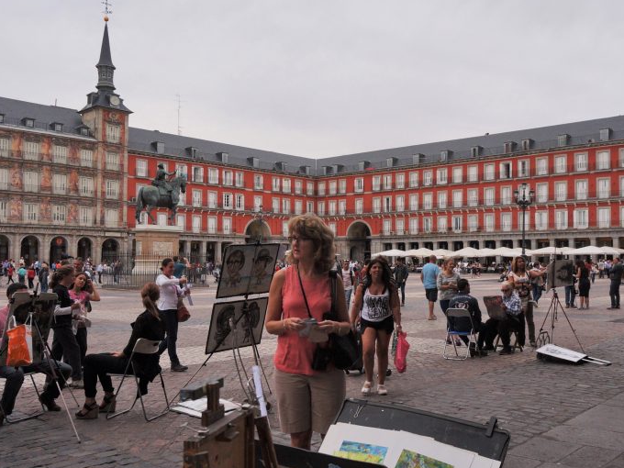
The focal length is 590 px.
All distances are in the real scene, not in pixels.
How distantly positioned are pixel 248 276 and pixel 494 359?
4.47 m

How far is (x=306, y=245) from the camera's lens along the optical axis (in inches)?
127

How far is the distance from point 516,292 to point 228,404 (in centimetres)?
766

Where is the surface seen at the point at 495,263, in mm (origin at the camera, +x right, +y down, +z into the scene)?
(15610, 2528, 48864)

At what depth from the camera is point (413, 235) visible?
58.5 meters

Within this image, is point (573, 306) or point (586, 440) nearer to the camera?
point (586, 440)

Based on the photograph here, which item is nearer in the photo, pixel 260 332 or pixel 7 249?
pixel 260 332

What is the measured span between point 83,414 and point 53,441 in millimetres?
715

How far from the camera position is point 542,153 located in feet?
166

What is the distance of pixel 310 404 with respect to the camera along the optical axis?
3222mm

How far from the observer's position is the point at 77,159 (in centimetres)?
5272

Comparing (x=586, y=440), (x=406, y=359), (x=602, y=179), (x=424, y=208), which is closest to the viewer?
(x=586, y=440)

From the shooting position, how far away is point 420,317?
14806 mm

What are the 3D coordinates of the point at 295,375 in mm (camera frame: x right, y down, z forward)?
(-90, 774, 3206)

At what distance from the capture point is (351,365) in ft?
10.4

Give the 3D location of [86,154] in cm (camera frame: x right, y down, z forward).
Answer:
(-1972, -696, 5322)

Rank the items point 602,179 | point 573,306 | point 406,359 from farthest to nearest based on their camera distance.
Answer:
1. point 602,179
2. point 573,306
3. point 406,359

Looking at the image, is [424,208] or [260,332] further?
[424,208]

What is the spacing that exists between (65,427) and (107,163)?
51.8 metres

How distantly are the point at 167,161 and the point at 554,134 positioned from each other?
119 ft

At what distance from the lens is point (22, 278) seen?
81.6 feet

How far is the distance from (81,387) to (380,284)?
3.73 m

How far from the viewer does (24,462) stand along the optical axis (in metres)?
4.38
